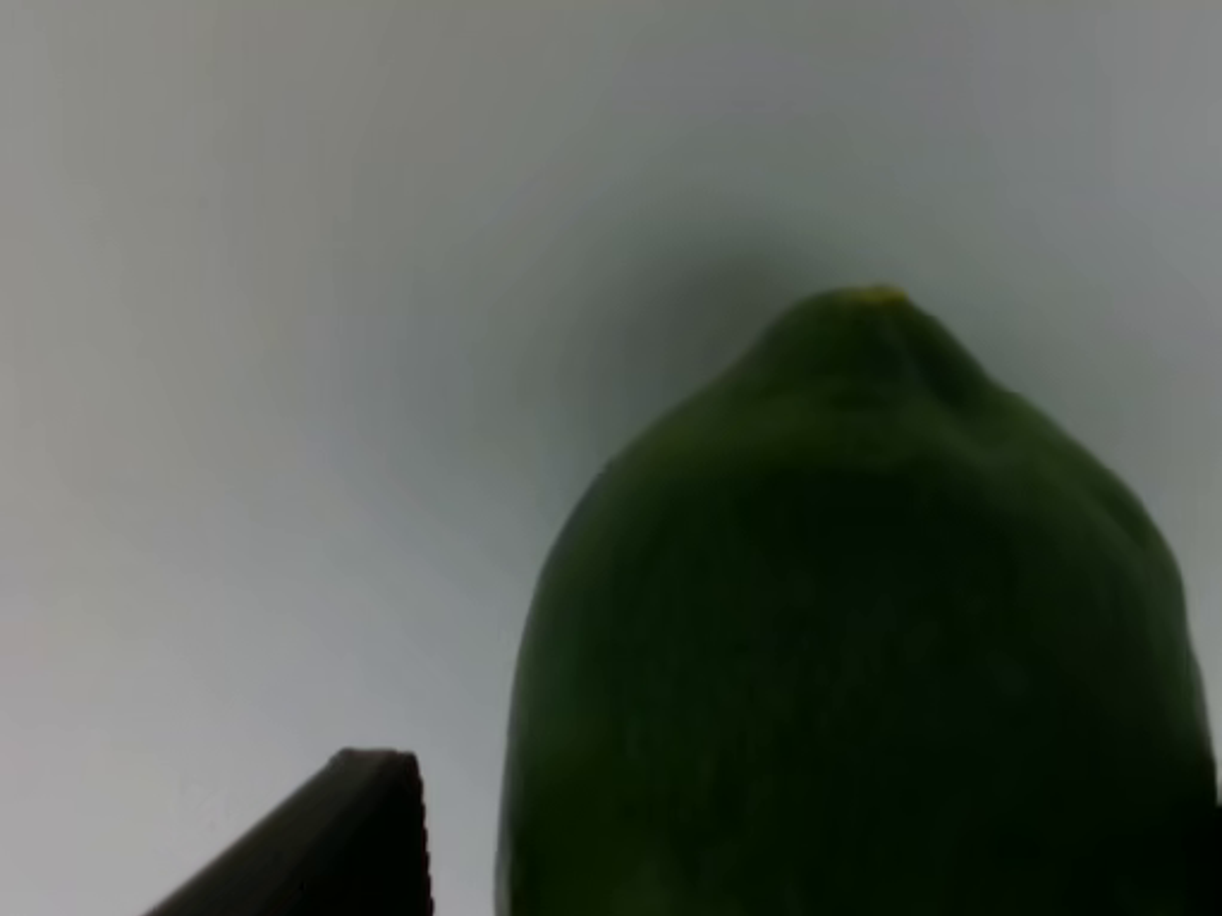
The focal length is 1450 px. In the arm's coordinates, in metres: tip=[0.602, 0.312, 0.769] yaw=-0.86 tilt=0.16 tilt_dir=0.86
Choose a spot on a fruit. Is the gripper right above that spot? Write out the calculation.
Fruit: pixel (859, 694)
Where the gripper would land: (816, 659)
Offset right in the picture ≈ 0.003 m
Offset up in the picture ≈ 0.021 m, ignoring height (the point only appears below the landing spot because of the viewpoint)
Picture right, in the arm's axes = (cos(yaw), sin(yaw)) = (cos(-0.86), sin(-0.86)) = (0.652, -0.758)
Picture up, in the arm's axes = (-sin(yaw), cos(yaw)) = (0.758, 0.652)
Move = offset right × picture right + offset up × picture up = 0.003 × (0.652, -0.758) + 0.021 × (0.758, 0.652) = (0.018, 0.011) m
New position = tip + move = (0.602, 0.312) + (0.018, 0.011) = (0.620, 0.323) m
Length of the move = √(0.018² + 0.011²) = 0.021 m
Lined up (within 0.02 m)? 0.021 ≥ 0.02, so no
